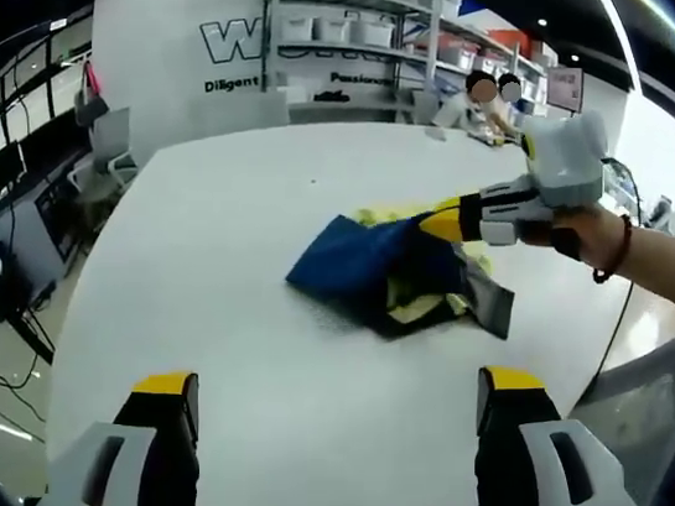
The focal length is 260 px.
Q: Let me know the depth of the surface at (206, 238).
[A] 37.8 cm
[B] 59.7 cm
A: A
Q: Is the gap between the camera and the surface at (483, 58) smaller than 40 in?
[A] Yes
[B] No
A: B
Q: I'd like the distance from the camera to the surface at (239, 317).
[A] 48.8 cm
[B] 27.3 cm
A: B
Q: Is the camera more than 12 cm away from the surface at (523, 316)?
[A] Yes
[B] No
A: A
